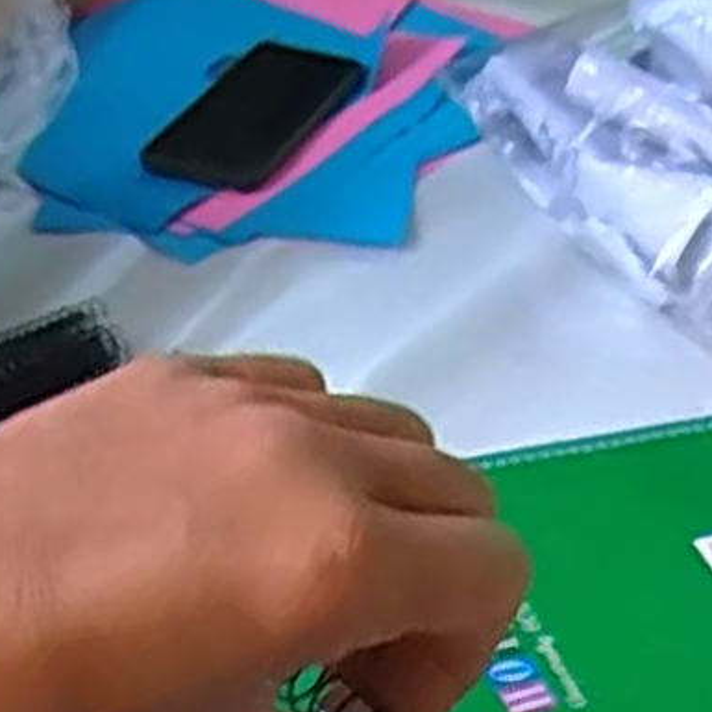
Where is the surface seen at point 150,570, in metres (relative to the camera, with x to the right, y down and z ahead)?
(-0.032, 0.033, 0.205)

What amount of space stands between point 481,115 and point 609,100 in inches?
4.11

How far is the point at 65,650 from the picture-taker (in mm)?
200

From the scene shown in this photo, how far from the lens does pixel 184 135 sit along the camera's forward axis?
0.837 metres

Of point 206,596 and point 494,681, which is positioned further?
point 494,681

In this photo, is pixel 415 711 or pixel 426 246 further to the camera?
pixel 426 246

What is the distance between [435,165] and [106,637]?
0.647m

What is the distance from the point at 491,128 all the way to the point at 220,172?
0.526ft

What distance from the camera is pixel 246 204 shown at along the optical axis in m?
0.802

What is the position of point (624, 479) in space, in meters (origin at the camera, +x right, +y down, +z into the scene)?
(0.103, 0.049, 0.531)

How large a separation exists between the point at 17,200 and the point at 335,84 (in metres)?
0.227

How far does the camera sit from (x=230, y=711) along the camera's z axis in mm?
220

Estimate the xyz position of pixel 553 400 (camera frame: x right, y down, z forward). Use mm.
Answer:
(93, 22, 657)

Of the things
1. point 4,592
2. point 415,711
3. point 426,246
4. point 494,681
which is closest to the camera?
point 4,592

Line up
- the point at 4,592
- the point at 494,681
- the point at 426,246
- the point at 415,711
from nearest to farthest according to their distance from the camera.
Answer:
the point at 4,592 < the point at 415,711 < the point at 494,681 < the point at 426,246

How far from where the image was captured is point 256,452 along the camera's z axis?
0.221 meters

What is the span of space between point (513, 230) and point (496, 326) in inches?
3.37

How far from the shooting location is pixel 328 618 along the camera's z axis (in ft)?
0.700

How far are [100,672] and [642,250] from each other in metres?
0.515

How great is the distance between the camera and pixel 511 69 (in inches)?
31.26

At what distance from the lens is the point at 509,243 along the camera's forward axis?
757 mm

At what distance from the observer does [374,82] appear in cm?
89.7
